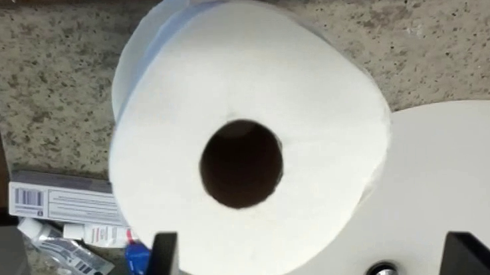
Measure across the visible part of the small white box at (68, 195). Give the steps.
Physical size ≈ 4.3 cm
Edges: (65, 222), (71, 176)
Apparent size = √((71 - 65)² + (222 - 176)²) = 46 px
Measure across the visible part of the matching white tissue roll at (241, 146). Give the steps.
Physical size ≈ 12.2 cm
Edges: (137, 71), (346, 222)
Apparent size = √((346 - 137)² + (222 - 71)²) = 258 px
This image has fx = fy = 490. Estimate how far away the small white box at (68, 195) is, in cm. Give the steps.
Depth = focal length · physical size / apparent size = 490 · 4.3 / 46 = 45.8 cm
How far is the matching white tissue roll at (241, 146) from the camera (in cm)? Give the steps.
Depth = focal length · physical size / apparent size = 490 · 12.2 / 258 = 23.2 cm
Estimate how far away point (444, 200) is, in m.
0.623
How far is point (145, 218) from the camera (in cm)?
23.6
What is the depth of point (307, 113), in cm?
21.6
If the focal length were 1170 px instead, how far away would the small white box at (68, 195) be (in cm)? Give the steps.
Depth = focal length · physical size / apparent size = 1170 · 4.3 / 46 = 109.4 cm
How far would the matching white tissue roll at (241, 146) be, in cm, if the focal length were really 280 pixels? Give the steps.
Depth = focal length · physical size / apparent size = 280 · 12.2 / 258 = 13.2 cm
